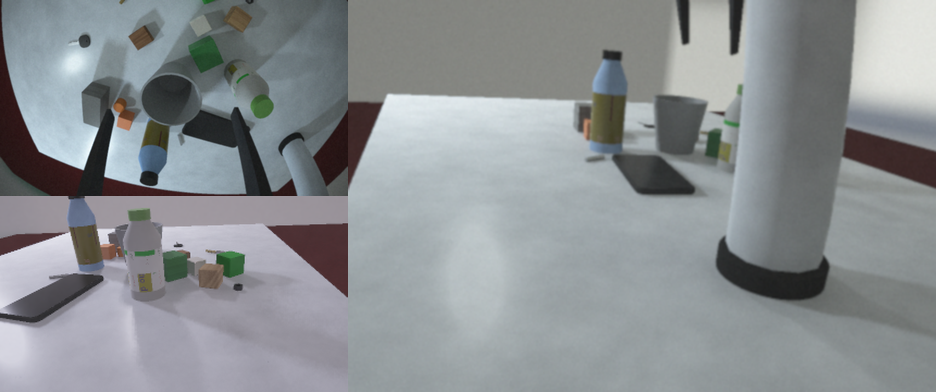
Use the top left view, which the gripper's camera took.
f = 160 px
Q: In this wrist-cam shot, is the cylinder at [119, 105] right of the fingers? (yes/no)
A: no
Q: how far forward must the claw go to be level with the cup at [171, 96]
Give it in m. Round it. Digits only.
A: 0.12
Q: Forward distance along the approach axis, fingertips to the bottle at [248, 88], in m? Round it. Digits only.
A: 0.06
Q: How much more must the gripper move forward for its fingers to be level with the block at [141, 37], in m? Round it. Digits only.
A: 0.16
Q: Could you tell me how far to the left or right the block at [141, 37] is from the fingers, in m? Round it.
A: 0.05 to the left
